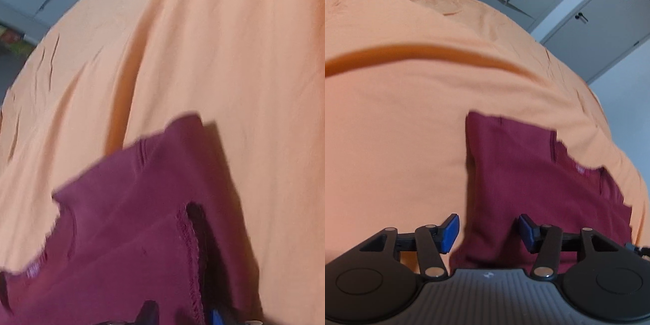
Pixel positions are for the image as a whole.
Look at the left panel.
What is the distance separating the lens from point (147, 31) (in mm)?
288

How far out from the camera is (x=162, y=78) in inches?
9.85

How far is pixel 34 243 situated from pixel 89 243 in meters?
0.130

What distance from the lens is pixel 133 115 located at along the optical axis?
26.4 cm

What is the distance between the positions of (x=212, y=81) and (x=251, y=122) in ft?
0.157

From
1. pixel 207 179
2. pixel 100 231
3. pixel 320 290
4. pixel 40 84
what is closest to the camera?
pixel 320 290

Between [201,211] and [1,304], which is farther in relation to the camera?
[1,304]

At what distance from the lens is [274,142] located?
0.159 meters

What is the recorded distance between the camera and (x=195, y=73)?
0.225 metres

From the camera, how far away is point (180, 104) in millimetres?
226

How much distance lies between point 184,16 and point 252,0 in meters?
0.066

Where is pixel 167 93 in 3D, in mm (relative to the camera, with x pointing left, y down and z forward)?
(-3, -50, 242)

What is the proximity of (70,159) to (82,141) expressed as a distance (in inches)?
0.88

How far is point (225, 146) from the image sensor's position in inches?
7.16

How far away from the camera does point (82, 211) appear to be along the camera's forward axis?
266 millimetres

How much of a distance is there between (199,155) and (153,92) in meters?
0.088

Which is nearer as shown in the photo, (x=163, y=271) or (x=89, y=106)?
(x=163, y=271)

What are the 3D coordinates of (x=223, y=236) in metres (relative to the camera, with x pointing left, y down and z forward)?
(-0.028, 0.034, 0.151)

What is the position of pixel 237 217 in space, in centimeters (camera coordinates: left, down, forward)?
(-3.6, 2.6, 15.9)

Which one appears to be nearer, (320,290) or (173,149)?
(320,290)

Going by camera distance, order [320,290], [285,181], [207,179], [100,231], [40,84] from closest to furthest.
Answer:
[320,290] → [285,181] → [207,179] → [100,231] → [40,84]

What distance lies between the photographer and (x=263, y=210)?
0.151m

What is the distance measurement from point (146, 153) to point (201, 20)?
0.109m
